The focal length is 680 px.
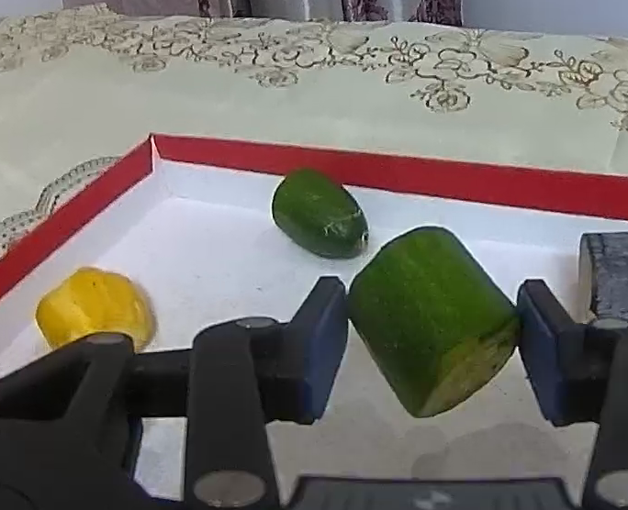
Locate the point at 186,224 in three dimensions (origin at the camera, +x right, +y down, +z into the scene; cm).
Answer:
(-6.2, -1.4, 32.9)

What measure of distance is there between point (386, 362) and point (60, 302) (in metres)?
0.159

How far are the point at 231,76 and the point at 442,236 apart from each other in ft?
1.192

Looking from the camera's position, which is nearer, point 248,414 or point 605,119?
point 248,414

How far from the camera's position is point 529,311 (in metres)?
0.121

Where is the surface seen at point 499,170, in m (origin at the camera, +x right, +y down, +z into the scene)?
(0.075, -0.034, 0.271)

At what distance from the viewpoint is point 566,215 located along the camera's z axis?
26.4cm

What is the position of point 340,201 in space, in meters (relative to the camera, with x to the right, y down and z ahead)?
(0.011, -0.022, 0.279)

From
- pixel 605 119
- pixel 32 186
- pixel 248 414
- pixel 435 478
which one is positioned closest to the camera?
pixel 248 414

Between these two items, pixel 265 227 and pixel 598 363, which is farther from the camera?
pixel 265 227

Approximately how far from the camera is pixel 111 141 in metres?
0.415

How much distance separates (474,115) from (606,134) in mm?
77

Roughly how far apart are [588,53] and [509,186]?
21.4 cm

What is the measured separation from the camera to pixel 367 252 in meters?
0.290

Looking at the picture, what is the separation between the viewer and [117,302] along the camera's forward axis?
0.257 metres

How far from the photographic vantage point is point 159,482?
0.193 m

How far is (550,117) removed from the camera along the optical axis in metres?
0.363

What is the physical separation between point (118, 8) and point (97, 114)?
1.571 ft

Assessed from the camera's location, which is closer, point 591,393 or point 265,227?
point 591,393

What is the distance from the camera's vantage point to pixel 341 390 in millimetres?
234

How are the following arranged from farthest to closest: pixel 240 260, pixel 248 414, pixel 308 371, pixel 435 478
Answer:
pixel 240 260 → pixel 435 478 → pixel 308 371 → pixel 248 414

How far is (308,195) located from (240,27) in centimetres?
33.9

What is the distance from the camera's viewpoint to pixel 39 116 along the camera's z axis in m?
0.465
